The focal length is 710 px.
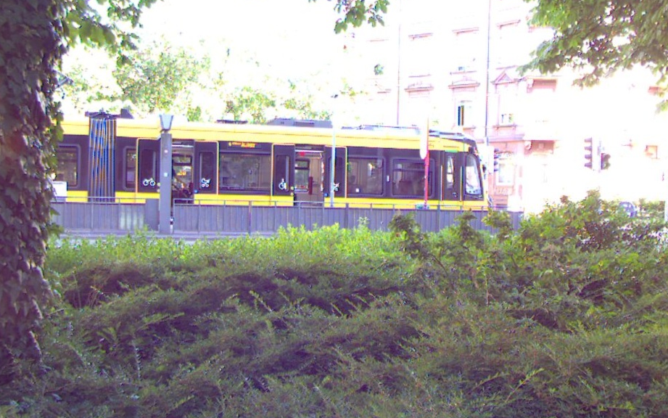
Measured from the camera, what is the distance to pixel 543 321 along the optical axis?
16.5 ft

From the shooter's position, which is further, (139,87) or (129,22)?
(139,87)

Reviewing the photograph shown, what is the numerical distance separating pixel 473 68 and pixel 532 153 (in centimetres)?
685

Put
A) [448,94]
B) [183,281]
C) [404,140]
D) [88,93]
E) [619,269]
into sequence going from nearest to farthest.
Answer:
1. [183,281]
2. [619,269]
3. [404,140]
4. [88,93]
5. [448,94]

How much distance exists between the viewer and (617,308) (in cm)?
546

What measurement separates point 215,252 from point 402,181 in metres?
17.8

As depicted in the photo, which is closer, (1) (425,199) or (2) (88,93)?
(1) (425,199)

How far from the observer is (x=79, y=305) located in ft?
18.1

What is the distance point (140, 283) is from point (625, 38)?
681 centimetres

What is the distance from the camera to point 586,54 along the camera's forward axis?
1252 centimetres

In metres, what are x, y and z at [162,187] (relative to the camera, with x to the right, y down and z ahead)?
(-4.71, -0.55, 19.20)

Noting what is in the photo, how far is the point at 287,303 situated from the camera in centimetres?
503

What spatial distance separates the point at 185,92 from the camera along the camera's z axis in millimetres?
38600

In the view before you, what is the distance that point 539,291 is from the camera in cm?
535

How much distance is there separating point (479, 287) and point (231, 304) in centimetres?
192

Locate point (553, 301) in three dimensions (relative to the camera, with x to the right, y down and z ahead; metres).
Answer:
(1.49, 0.61, 5.00)

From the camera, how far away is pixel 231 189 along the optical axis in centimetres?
2188

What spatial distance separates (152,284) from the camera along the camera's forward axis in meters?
5.60

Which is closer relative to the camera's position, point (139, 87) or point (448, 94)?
point (139, 87)

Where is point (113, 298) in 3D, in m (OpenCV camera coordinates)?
(-1.46, 0.57, 4.62)

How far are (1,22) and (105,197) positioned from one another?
1619cm

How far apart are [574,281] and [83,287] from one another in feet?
13.8

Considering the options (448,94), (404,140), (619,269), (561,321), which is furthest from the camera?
(448,94)
